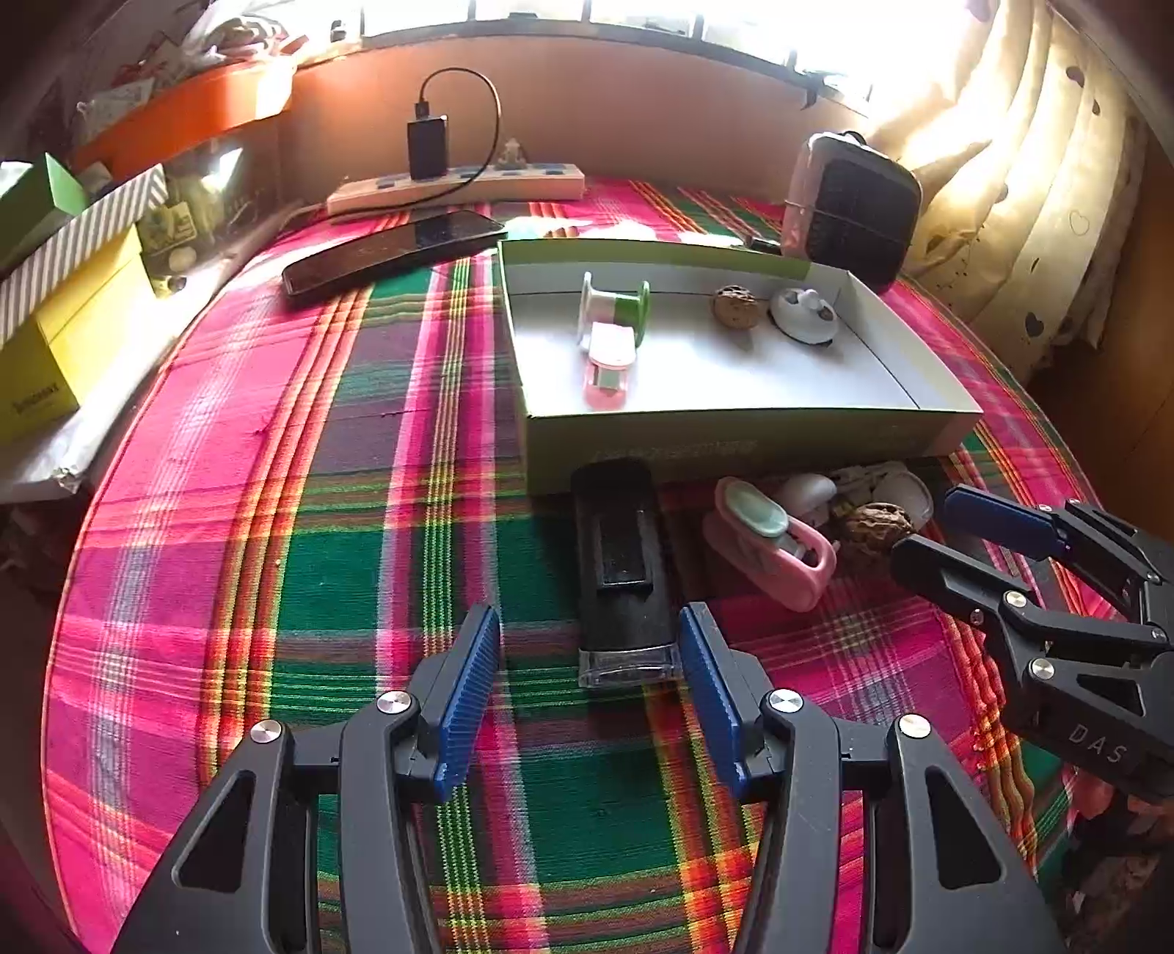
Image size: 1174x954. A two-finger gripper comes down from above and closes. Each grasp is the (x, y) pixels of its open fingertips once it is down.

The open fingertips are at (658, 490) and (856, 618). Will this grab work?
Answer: No

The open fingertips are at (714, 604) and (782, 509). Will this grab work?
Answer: Yes

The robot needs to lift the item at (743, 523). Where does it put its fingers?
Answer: [[713, 639], [807, 506]]

